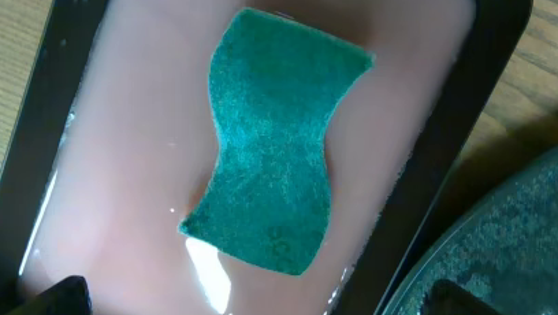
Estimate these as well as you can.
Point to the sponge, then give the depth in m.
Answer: (275, 144), 0.207 m
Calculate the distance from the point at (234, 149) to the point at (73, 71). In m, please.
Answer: 0.092
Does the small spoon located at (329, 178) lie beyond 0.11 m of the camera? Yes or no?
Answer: Not in the image
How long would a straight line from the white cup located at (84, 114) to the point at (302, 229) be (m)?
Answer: Can't see any white cup
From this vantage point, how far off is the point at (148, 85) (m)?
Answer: 0.228
